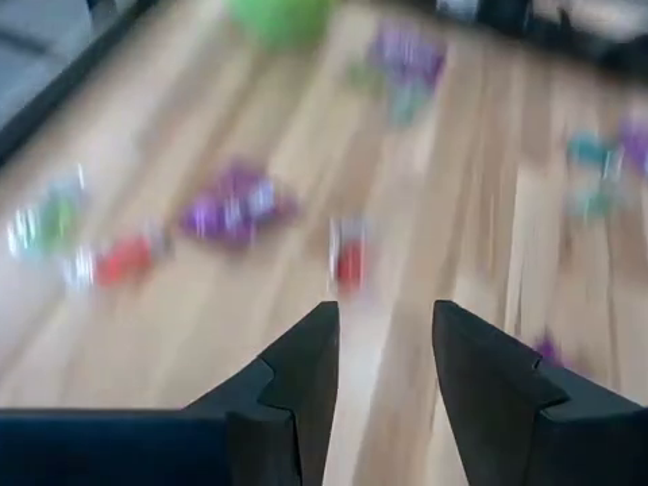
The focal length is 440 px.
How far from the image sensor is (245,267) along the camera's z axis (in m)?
0.334

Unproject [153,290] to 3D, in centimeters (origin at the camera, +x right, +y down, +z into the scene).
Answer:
(-12.0, 3.4, 31.7)

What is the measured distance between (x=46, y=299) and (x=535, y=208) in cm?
40.2

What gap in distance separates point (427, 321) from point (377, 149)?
0.174 m

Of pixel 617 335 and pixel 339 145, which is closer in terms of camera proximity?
pixel 617 335

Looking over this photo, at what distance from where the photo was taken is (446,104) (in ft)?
1.496

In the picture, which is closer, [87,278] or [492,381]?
[492,381]

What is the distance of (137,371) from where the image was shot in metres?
0.288

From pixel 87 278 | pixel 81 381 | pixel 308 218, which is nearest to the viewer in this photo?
pixel 81 381

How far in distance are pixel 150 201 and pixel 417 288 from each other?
0.728 feet

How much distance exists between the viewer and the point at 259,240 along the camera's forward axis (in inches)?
13.69

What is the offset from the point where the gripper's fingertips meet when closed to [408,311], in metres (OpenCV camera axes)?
(0.048, 0.032, 0.221)

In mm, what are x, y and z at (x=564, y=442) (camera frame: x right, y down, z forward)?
(30, 25, 52)

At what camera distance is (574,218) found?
1.296 feet

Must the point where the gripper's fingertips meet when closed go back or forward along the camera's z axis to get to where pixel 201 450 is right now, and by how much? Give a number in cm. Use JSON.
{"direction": "back", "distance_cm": 7.3}

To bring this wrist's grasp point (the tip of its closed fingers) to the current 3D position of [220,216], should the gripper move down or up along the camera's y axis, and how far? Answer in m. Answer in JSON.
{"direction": "up", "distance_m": 0.041}

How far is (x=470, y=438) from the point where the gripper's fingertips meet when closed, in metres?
0.034

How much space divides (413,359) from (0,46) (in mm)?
1966

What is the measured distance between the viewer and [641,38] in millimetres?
483

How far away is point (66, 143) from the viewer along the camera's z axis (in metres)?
0.375

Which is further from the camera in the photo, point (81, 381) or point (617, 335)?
point (617, 335)

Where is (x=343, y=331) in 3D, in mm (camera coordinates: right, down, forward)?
(15, 64, 316)

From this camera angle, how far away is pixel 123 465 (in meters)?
0.037

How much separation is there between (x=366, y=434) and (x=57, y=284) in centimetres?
23.4

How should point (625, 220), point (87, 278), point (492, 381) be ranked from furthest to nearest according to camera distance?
point (625, 220) → point (87, 278) → point (492, 381)

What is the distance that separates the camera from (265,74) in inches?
17.59

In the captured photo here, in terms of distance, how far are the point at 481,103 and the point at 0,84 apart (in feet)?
5.582
